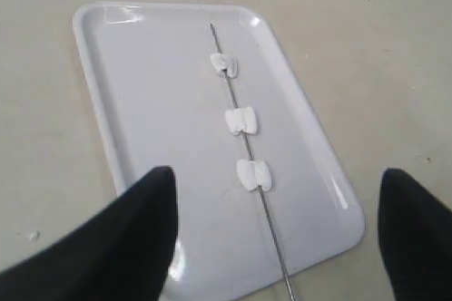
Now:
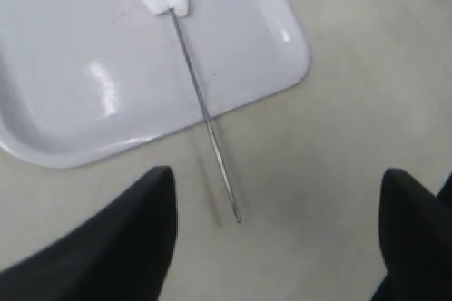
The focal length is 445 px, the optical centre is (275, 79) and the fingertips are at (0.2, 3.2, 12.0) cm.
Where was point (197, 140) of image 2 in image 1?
[278, 295]
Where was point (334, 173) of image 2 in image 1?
out of view
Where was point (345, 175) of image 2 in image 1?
out of view
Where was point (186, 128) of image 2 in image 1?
[270, 285]
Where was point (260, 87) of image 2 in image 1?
[327, 249]
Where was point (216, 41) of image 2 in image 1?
[291, 210]
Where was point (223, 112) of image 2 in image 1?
[298, 271]
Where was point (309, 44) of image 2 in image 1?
[363, 211]
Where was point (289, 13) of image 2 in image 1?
[346, 184]
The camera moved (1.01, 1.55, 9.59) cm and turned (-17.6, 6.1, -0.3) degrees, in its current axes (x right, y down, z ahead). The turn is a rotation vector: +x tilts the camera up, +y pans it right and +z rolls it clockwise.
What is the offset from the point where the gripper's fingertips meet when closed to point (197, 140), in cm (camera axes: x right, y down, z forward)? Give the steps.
Match in image 1: (278, 295)
Lens distortion: small
Corrected for the turn = (278, 295) rotated by (17.6, -6.1, 0.3) degrees = (231, 144)
Parallax in x = 231 − 197 = 34 px
Pixels from centre = 231 − 275 = -44 px
Depth = (focal length × move right − pixels from centre × move ahead) / parallax = (445 × 1.01 − (-44) × 9.59) / 34 = (449.45 − (-421.96)) / 34 = 871.41 / 34 = 25.6 cm
Right of the camera = (x − centre x) × depth / focal length = (197 − 275) × 25.6 / 445 = -4.5 cm
Down from the camera = (y − centre y) × depth / focal length = (140 − 79) × 25.6 / 445 = 3.5 cm
Offset = (right, down, depth) − fingertips = (-4.5, 3.5, 25.6) − (0.2, 3.2, 12.0) = (-4.7, 0.3, 13.6) cm
Would closing now pinch that exact spot? no
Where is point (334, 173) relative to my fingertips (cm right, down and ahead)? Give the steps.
Match in image 1: out of view, so can't triangulate
Depth ≈ 29.6 cm
Right of the camera = (x − centre x) × depth / focal length = (334 − 275) × 29.6 / 445 = 3.9 cm
Down from the camera = (y − centre y) × depth / focal length = (173 − 79) × 29.6 / 445 = 6.3 cm
Offset = (right, down, depth) − fingertips = (3.9, 6.3, 29.6) − (0.2, 3.2, 12.0) = (3.7, 3.1, 17.6) cm
Would closing now pinch that exact spot? no
